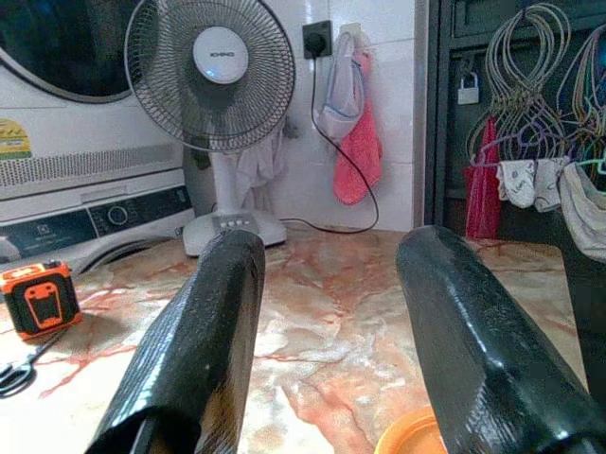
Estimate the camera's range to the spot at pixel 379,316.
A. 53.1 centimeters
B. 98.7 centimeters

A. 53.1 centimeters

Camera distance of the spot at pixel 149,170?
A. 76.5 centimeters
B. 53.1 centimeters
C. 110.3 centimeters
D. 159.0 centimeters

C. 110.3 centimeters

How far is the spot at pixel 270,400 located from the spot at pixel 133,216?
A. 147.7 centimeters
B. 79.9 centimeters

B. 79.9 centimeters

Based on this photo, what's the distance between the spot at pixel 149,170 and the spot at pixel 379,316?
A. 84.5 centimeters
B. 180.2 centimeters
C. 39.6 centimeters

A. 84.5 centimeters

I'd like the distance from the camera to the spot at pixel 525,97.
A. 81.0 centimeters
B. 46.5 centimeters
C. 141.1 centimeters

A. 81.0 centimeters

how far apart the spot at pixel 454,158 and the spot at pixel 525,97
A. 33.6 centimeters
B. 52.9 centimeters
C. 83.3 centimeters
D. 21.4 centimeters

D. 21.4 centimeters

Depth reading at the spot at pixel 133,216?
A. 60.5 centimeters
B. 103.3 centimeters

B. 103.3 centimeters

So how far away from us is the spot at pixel 270,400 in this picture?
A. 70.7 centimeters
B. 128.1 centimeters
C. 232.0 centimeters
D. 39.0 centimeters

D. 39.0 centimeters

